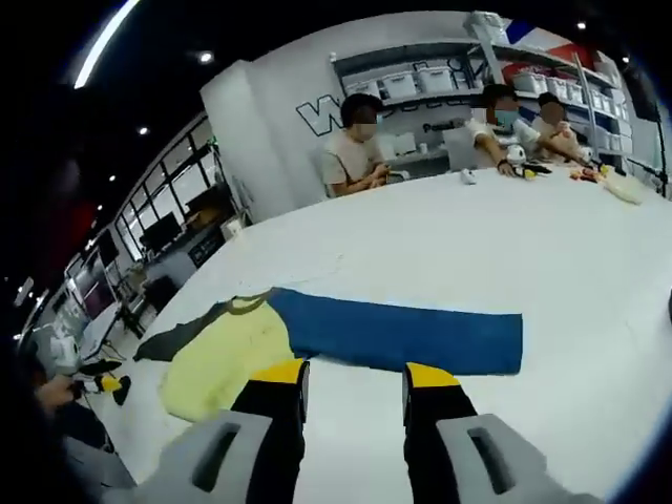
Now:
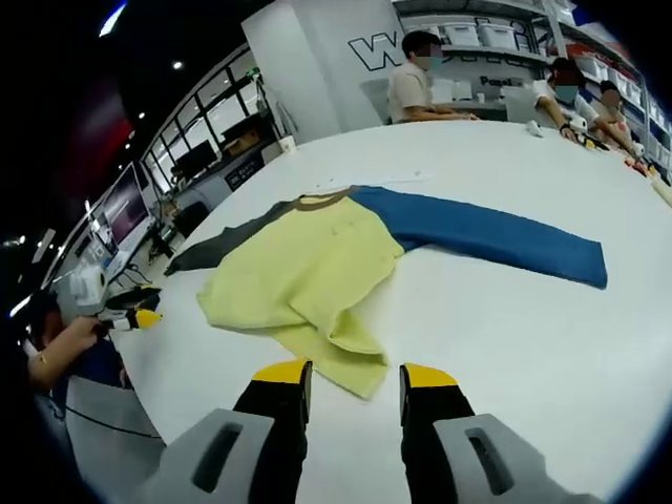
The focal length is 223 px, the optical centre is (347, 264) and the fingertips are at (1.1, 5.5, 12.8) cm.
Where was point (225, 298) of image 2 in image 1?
[177, 393]
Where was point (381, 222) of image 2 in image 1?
[286, 331]
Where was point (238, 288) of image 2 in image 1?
[186, 385]
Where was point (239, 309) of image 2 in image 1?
[185, 404]
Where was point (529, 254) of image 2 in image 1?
[430, 352]
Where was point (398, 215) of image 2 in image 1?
[301, 323]
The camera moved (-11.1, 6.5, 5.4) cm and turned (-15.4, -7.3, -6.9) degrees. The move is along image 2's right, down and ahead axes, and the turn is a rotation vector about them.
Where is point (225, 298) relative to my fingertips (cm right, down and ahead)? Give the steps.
Match in image 1: (177, 393)
Lens distortion: too large to triangulate
Estimated depth ≈ 29.0 cm
Right of the camera ≈ -18.0 cm
Down from the camera ≈ 5.0 cm
Offset = (right, down, depth) − fingertips = (-18.0, 5.0, 29.0) − (1.1, 5.5, 12.8) = (-19.1, -0.5, 16.2) cm
If I closed now, would that point be between the fingertips? no
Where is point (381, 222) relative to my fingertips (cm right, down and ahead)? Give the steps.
Match in image 1: (286, 331)
Lens distortion: too large to triangulate
Estimated depth ≈ 32.2 cm
Right of the camera ≈ 5.0 cm
Down from the camera ≈ -6.2 cm
Offset = (right, down, depth) − fingertips = (5.0, -6.2, 32.2) − (1.1, 5.5, 12.8) = (3.9, -11.7, 19.4) cm
If I closed now, would that point be between the fingertips? no
